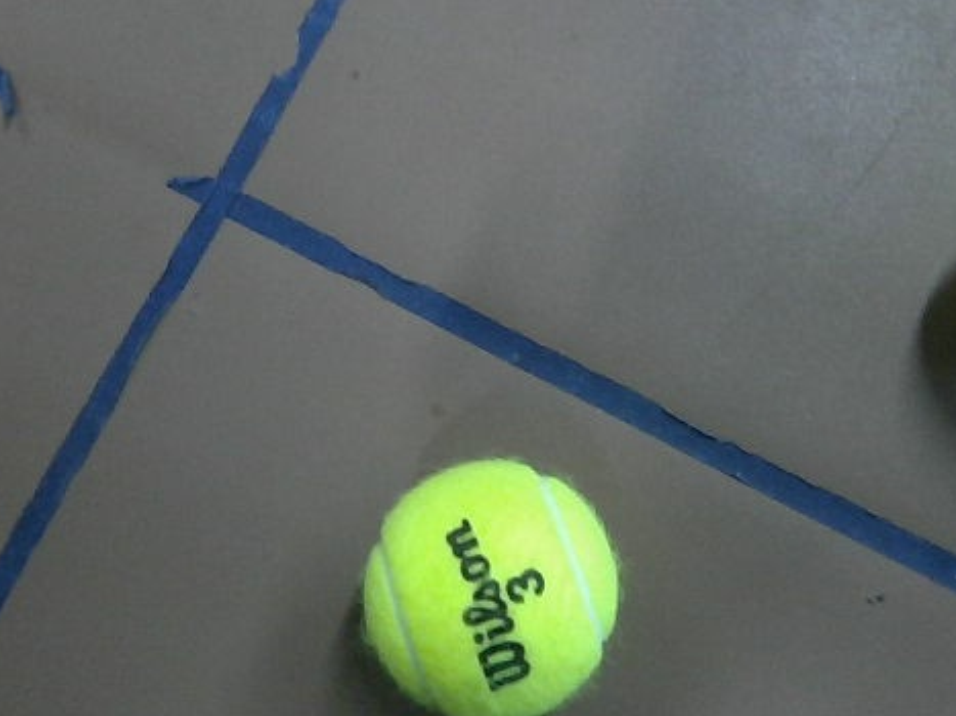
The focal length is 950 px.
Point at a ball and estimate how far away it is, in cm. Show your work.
Pixel: (490, 571)
Opposite edges: (442, 713), (540, 473)
Size in the image = √((540 - 442)² + (713 - 473)²) = 259 px
Real size ≈ 6.6 cm
Distance = focal length × real size / size in the image = 950 × 6.6 / 259 = 24.2 cm
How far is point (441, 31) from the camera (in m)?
0.321
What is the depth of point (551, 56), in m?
0.316
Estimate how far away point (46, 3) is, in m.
0.335
